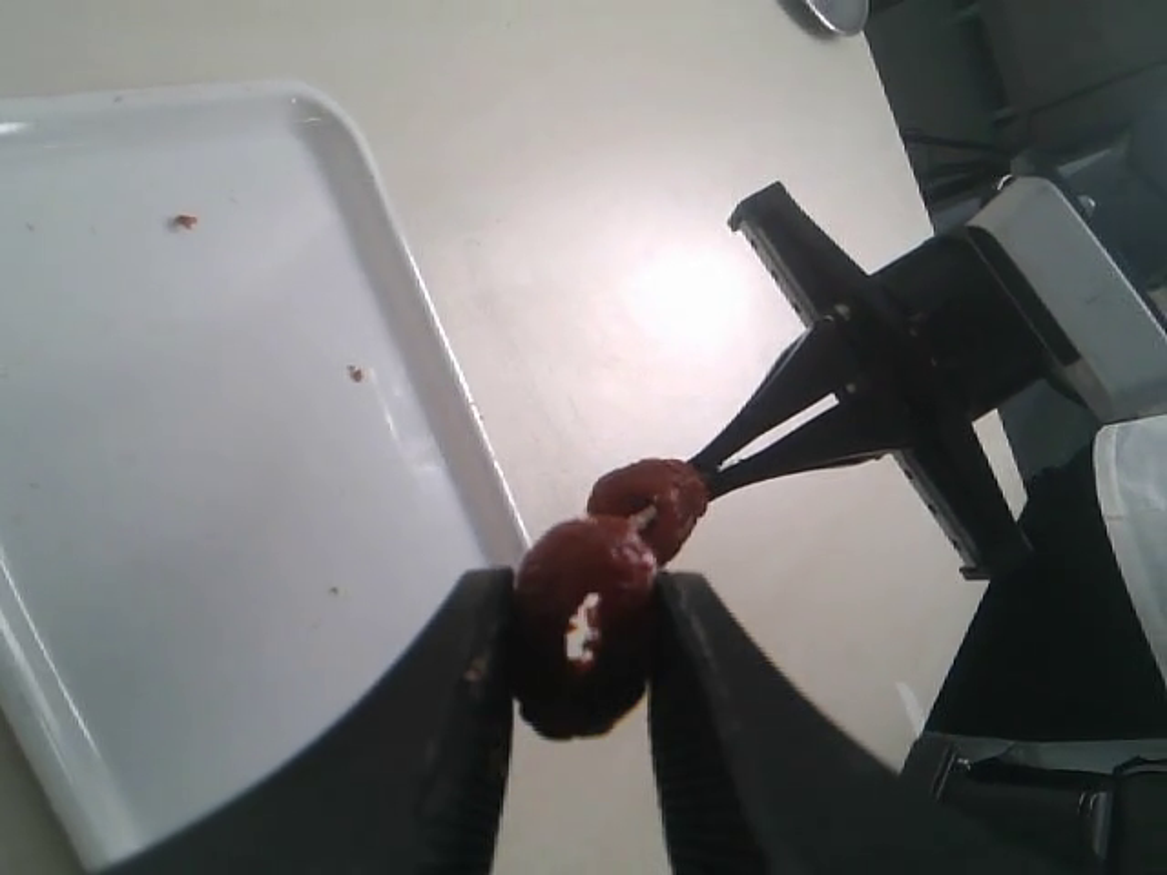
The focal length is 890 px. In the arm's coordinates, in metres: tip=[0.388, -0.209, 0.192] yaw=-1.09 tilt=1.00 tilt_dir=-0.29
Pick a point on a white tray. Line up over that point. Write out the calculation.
White tray: at (237, 520)
Spot straight below the gripper: (593, 635)
Gap right in the picture ≈ 0.052 m (as if seen from straight overhead; perspective puts the point's pixel left of the landing spot)
Gap up in the picture ≈ 0.043 m
Picture right, in the arm's axes = (cos(yaw), sin(yaw)) = (cos(-1.09), sin(-1.09)) = (0.462, -0.887)
Picture up, in the arm's axes = (-sin(yaw), cos(yaw)) = (0.887, 0.462)
Move = gap right * picture right + gap up * picture up = 0.052 * (0.462, -0.887) + 0.043 * (0.887, 0.462) = (0.062, -0.026) m
Target = tip + move = (0.388, -0.209) + (0.062, -0.026) = (0.450, -0.235) m
Distance to move = sqrt(0.062^2 + (-0.026)^2) = 0.067 m
Lined up to begin with (within 0.02 m)? 0.067 >= 0.02, so no
